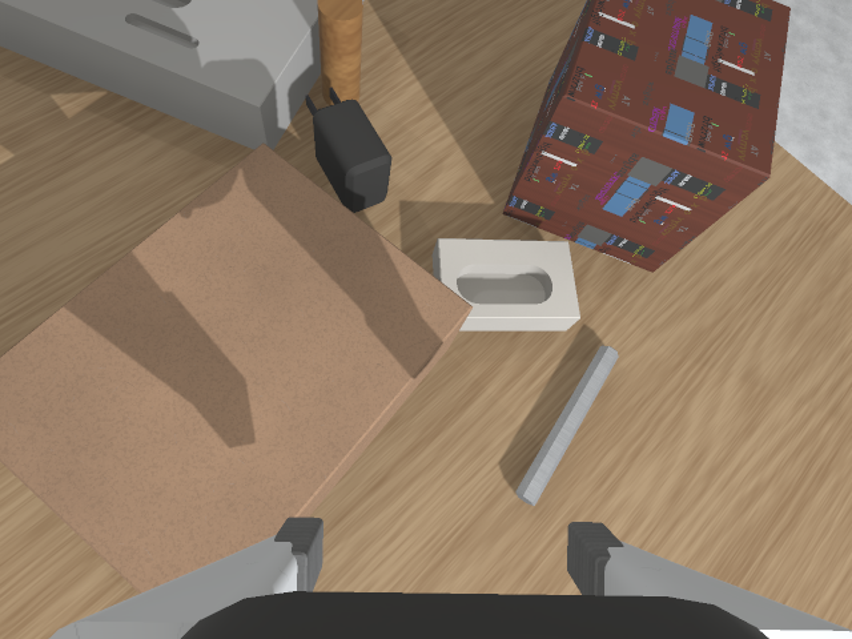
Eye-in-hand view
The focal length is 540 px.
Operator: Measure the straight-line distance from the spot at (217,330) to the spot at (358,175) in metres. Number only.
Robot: 0.097
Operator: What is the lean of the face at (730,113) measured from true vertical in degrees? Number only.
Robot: 90
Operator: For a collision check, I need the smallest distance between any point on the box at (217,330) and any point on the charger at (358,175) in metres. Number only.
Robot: 0.022
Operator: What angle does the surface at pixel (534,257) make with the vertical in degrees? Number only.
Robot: 89
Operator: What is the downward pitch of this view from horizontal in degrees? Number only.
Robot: 68
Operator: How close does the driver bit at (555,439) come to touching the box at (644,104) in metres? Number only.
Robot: 0.052
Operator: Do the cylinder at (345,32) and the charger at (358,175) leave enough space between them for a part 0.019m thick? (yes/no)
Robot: no
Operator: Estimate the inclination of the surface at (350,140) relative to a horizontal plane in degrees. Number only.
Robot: 0
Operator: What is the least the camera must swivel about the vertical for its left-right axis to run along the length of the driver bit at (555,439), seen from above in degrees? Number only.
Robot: 55
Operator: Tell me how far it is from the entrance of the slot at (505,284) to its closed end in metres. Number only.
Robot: 0.010
